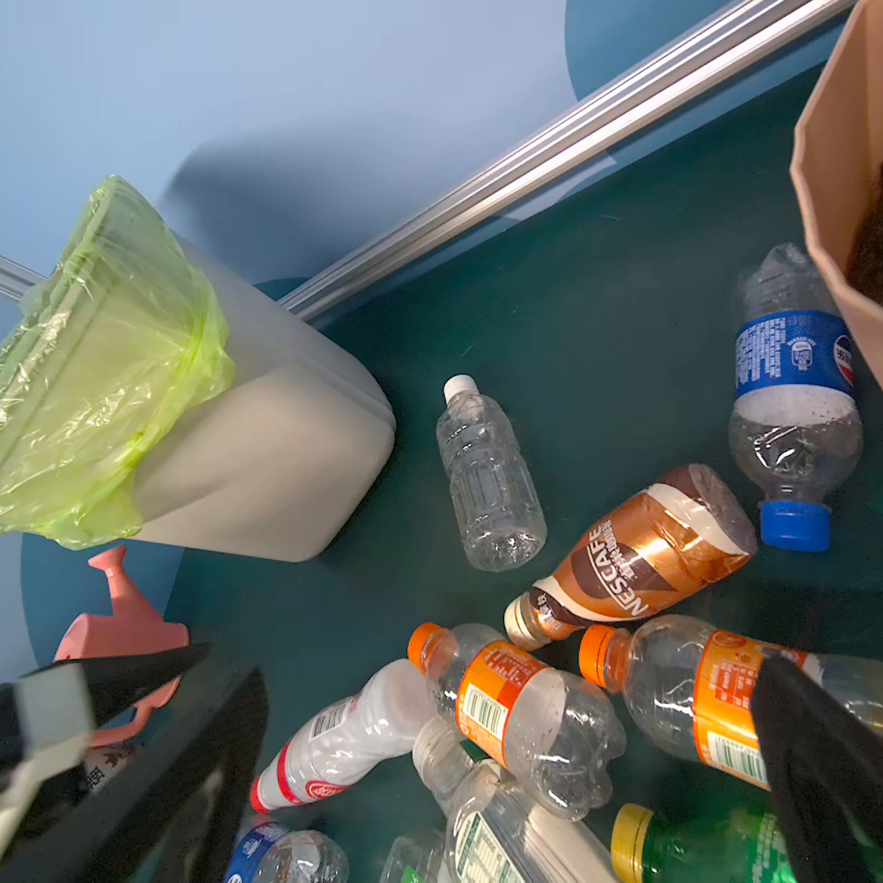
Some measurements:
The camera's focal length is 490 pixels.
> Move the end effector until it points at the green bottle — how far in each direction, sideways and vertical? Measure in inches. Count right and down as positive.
[4.0, 6.1]
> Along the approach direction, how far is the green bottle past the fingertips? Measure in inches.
1.7
